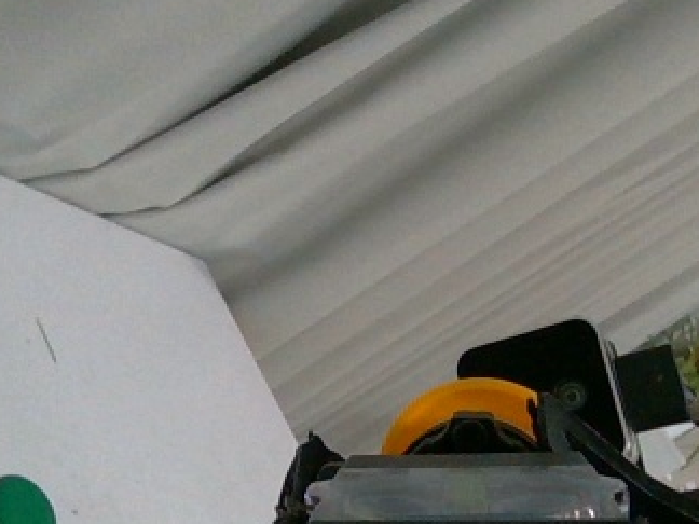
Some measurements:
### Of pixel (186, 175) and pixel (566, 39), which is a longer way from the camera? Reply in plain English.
Farther: pixel (566, 39)

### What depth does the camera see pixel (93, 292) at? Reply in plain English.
Its depth is about 28.8 inches.

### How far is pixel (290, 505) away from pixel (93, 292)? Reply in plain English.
About 26.3 inches apart.

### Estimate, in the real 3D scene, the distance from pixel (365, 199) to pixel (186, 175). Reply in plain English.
~11.0 inches

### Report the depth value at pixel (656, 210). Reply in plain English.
Roughly 58.3 inches from the viewpoint.

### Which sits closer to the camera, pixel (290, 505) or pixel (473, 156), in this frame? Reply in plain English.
Pixel (290, 505) is nearer the lens.

